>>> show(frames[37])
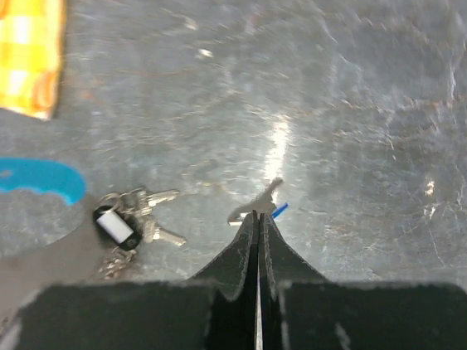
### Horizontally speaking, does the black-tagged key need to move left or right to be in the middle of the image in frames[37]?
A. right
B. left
A.

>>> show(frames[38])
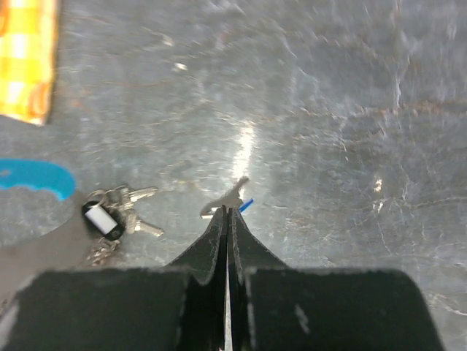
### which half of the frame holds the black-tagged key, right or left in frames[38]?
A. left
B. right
A.

